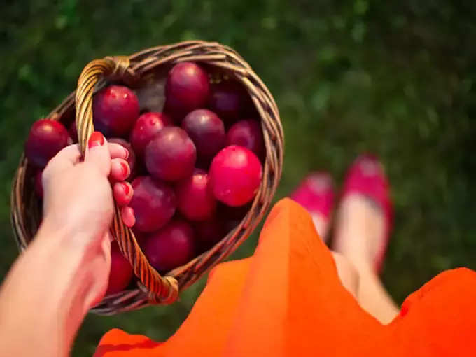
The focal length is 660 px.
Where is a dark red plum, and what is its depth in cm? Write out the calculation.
Position in the image: (186, 89)
Edge pixels: (176, 117), (194, 64)
Apparent span = sqrt((194 - 176)^2 + (117 - 64)^2) = 56 px
Real span ≈ 6.0 cm
Depth = focal length * real span / apparent span = 660 * 6.0 / 56 = 70.7 cm
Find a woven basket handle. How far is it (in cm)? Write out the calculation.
Position in the image: (117, 226)
Edge pixels: (90, 62), (153, 302)
Apparent span = sqrt((153 - 90)^2 + (302 - 62)^2) = 248 px
Real span ≈ 23.0 cm
Depth = focal length * real span / apparent span = 660 * 23.0 / 248 = 61.2 cm
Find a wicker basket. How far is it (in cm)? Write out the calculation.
Position in the image: (141, 78)
Edge pixels: (93, 309), (213, 43)
Apparent span = sqrt((213 - 93)^2 + (309 - 43)^2) = 292 px
Real span ≈ 30.7 cm
Depth = focal length * real span / apparent span = 660 * 30.7 / 292 = 69.4 cm
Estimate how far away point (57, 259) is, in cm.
55.5
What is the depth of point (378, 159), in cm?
91.2
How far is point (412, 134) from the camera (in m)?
0.912
